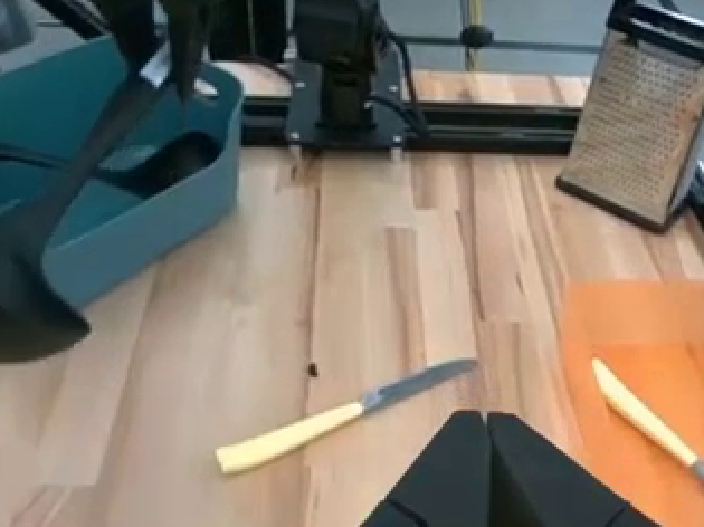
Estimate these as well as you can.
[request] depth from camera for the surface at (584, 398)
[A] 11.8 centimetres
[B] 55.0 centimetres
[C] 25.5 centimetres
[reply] [B] 55.0 centimetres
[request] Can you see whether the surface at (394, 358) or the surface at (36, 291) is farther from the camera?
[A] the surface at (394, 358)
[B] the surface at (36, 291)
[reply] [A] the surface at (394, 358)
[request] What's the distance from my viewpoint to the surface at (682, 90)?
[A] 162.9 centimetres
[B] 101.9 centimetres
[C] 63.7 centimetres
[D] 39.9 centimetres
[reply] [C] 63.7 centimetres
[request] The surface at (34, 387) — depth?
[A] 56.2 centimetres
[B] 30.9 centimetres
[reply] [A] 56.2 centimetres
